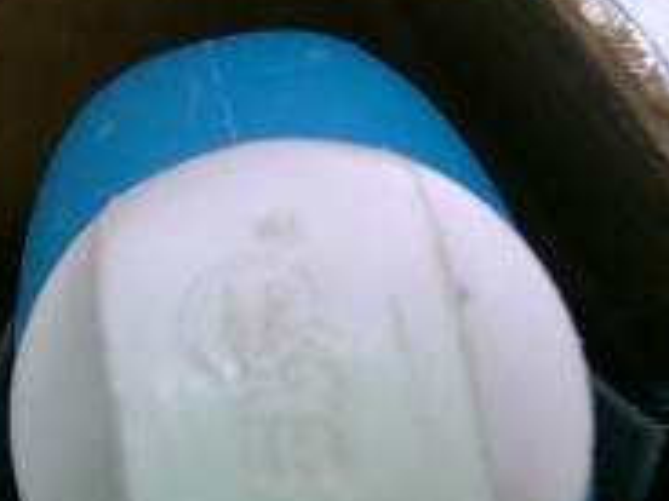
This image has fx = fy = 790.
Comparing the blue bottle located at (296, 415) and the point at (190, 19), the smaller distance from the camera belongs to the blue bottle located at (296, 415).
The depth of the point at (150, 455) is 2 inches.
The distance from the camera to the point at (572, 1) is 3 inches.
